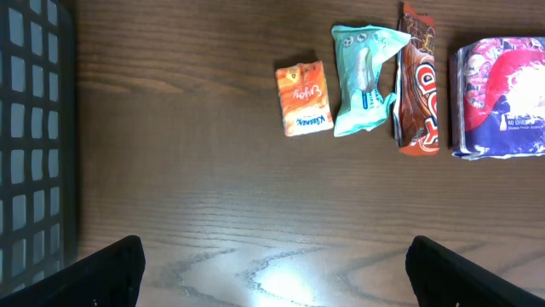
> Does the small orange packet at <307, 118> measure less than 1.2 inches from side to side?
No
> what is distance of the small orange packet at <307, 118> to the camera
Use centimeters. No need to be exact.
The depth is 29 centimeters.
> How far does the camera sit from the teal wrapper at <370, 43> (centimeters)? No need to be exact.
Around 28 centimeters.
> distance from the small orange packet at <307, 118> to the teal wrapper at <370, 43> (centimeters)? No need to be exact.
The distance is about 10 centimeters.
